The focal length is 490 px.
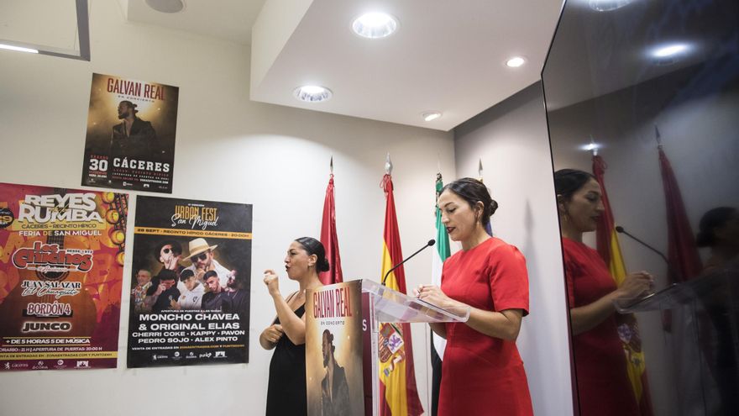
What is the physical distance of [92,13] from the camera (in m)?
2.85

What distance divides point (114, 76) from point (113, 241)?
37.8 inches

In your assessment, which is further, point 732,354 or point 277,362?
point 277,362

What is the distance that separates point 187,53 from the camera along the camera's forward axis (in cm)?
307

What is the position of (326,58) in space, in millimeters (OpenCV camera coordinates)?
(-217, -751, 2477)

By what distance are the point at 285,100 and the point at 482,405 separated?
2.14 m

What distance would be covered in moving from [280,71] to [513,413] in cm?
199

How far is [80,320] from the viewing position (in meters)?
2.52

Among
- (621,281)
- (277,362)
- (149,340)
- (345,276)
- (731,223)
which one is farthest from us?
(345,276)

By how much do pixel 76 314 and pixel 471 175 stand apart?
2536 mm

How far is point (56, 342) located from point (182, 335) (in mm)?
589

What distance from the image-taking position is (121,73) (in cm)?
288

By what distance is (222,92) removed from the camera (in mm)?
3090

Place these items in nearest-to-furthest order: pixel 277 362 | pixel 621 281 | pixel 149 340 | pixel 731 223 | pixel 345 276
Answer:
pixel 731 223, pixel 621 281, pixel 277 362, pixel 149 340, pixel 345 276

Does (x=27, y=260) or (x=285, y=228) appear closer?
(x=27, y=260)

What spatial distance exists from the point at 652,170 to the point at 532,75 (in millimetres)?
2359

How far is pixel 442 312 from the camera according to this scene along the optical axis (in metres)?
1.25

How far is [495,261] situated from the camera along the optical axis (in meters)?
1.57

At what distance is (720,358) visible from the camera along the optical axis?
1.32 ft

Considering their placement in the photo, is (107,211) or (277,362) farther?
(107,211)

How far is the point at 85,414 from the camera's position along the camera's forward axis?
2.45 m

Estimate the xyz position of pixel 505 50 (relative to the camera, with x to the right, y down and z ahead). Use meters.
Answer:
(0.66, -0.76, 2.39)

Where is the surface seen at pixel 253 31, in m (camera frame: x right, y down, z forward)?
(-0.72, -1.09, 3.04)
